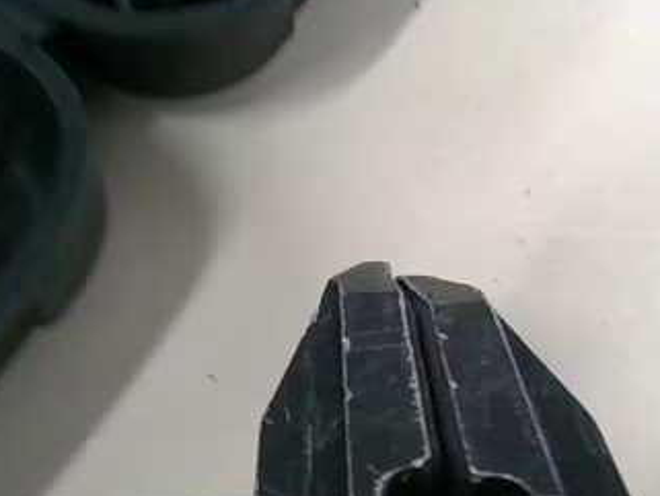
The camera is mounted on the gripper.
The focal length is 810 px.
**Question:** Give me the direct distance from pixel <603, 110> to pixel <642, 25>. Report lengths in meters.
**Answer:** 0.023 m or so.

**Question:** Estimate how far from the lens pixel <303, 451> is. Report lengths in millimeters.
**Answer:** Roughly 68 mm.

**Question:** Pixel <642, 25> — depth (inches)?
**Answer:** That's 6.6 in.

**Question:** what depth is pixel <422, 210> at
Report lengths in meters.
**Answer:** It's about 0.150 m away.

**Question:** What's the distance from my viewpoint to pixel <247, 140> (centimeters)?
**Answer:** Roughly 15.8 cm.

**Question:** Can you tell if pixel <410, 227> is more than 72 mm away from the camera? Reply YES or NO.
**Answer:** YES

